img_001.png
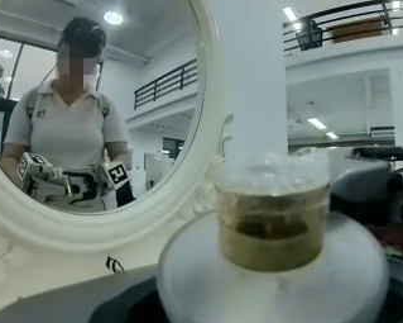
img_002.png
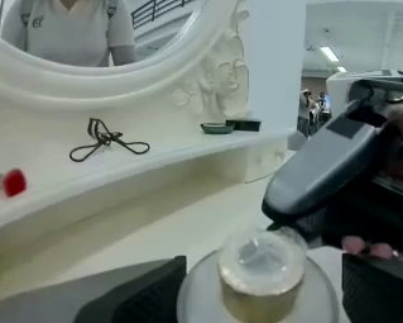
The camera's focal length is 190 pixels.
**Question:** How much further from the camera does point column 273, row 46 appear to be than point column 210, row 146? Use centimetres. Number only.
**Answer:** 25.6

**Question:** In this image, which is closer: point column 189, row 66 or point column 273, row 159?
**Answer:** point column 189, row 66

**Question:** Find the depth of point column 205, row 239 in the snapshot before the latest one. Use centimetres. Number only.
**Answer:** 9.4

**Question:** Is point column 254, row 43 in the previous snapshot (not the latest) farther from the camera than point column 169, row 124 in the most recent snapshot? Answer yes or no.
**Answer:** yes

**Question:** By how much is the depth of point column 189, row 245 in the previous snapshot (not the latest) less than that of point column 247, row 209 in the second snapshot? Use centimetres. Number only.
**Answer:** 15.8

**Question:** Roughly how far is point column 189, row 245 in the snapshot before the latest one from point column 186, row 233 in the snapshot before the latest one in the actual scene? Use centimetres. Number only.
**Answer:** 0.9

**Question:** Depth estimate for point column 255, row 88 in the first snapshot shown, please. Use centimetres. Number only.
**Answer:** 63.2

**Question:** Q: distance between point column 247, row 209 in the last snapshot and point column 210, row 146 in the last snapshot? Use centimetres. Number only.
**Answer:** 9.8

